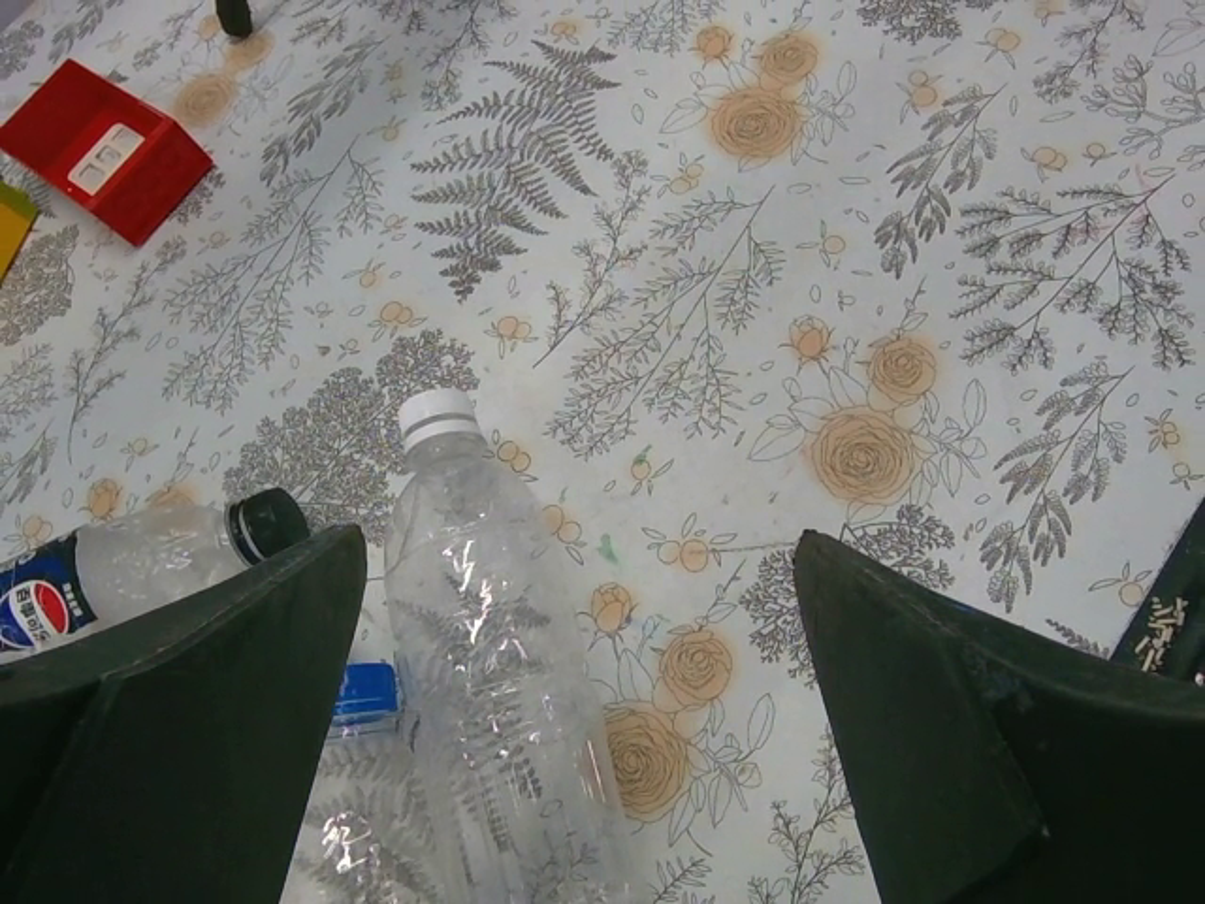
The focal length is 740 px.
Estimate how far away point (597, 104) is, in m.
0.37
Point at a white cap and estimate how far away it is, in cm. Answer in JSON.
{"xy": [433, 413], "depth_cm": 28.1}
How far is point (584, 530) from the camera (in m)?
0.30
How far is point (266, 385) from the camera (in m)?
0.35
